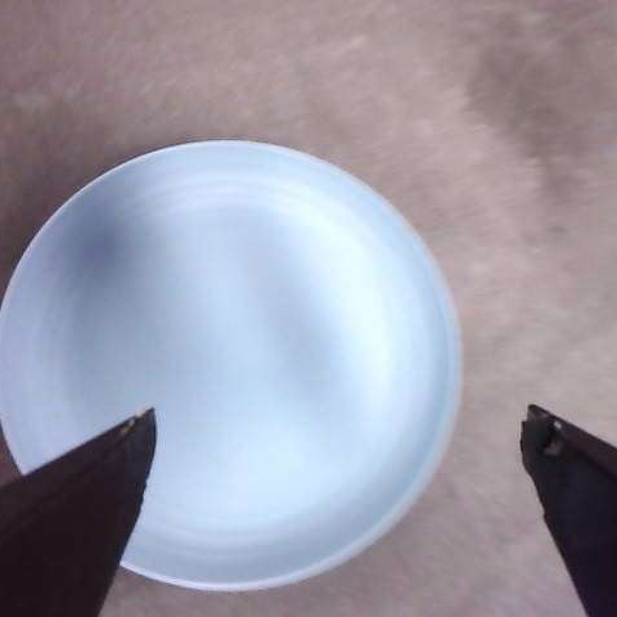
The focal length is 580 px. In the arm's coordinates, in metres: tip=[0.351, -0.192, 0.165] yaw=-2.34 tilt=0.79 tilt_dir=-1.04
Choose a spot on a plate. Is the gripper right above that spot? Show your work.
Plate: pixel (229, 286)
Spot straight below the gripper: (257, 491)
Error right in the image: about -0.020 m
Error up in the image: about 0.095 m
Image right, in the arm's axes = (cos(yaw), sin(yaw)) = (cos(-2.34), sin(-2.34)) = (-0.696, -0.718)
Image up, in the arm's axes = (-sin(yaw), cos(yaw)) = (0.718, -0.696)
Move = error right * image right + error up * image up = -0.020 * (-0.696, -0.718) + 0.095 * (0.718, -0.696) = (0.082, -0.052) m
New position = tip + move = (0.351, -0.192) + (0.082, -0.052) = (0.433, -0.244) m
Distance to move = sqrt(0.082^2 + (-0.052)^2) = 0.097 m
Lined up (within 0.02 m)? 0.097 >= 0.02, so no
